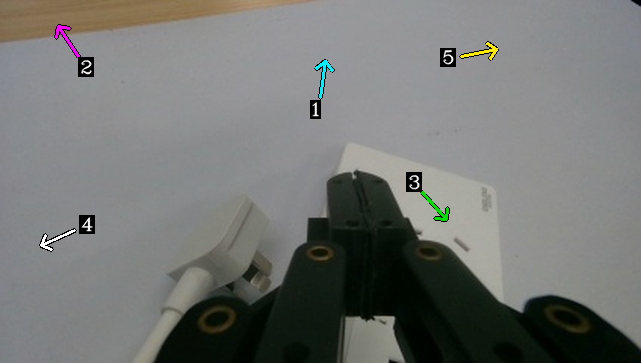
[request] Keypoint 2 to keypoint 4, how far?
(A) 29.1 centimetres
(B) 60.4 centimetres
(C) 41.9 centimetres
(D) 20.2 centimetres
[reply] D
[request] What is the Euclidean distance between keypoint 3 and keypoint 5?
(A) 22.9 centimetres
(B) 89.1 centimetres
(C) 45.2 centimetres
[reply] A
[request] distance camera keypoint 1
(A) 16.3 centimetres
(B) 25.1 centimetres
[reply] B
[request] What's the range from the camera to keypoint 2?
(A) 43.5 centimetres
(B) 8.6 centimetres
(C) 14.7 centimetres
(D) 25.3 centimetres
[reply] D
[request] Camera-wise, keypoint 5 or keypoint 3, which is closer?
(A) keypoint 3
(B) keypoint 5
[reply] A
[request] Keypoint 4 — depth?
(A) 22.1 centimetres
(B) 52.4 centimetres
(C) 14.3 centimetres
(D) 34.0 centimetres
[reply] C
